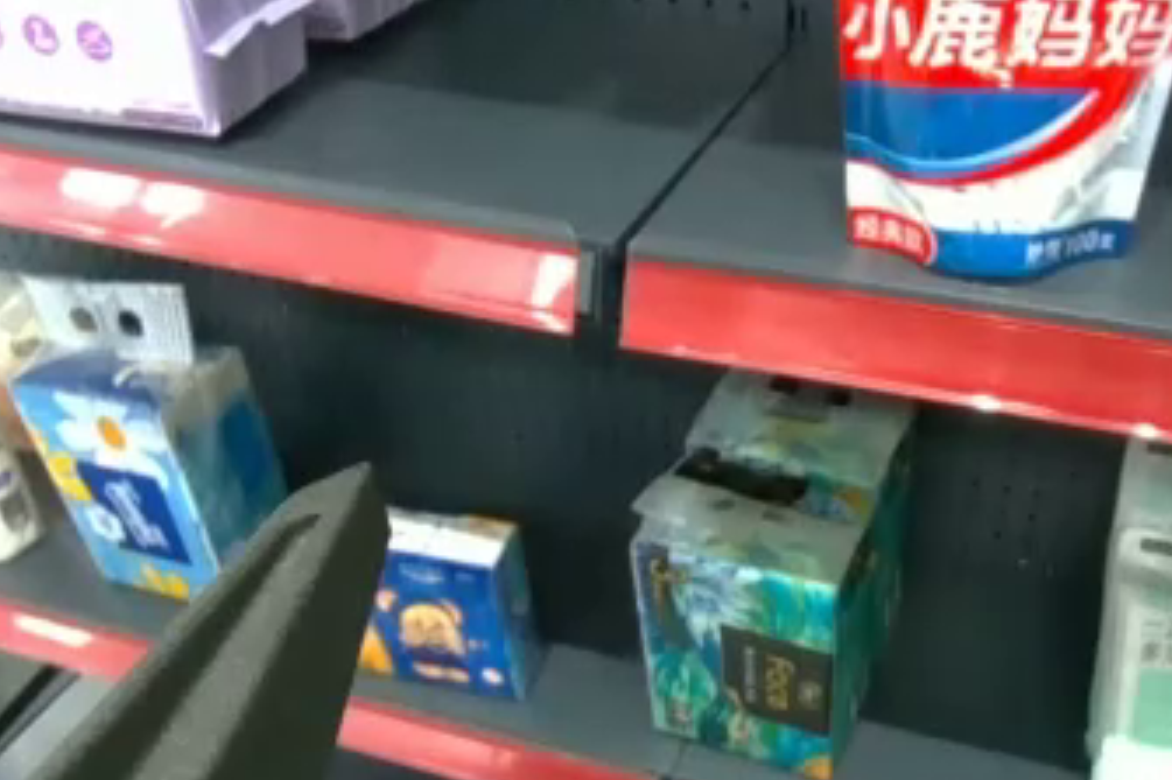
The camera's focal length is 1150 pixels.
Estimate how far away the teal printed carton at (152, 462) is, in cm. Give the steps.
True size: about 14.3 cm
Endpoints: (69, 498), (262, 416)
Size in the image = sqrt((262 - 69)^2 + (498 - 416)^2) = 210 px
Depth = focal length * true size / size in the image = 1150 * 14.3 / 210 = 78.3 cm
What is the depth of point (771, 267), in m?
0.496
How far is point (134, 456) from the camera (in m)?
0.760
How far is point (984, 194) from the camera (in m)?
0.472
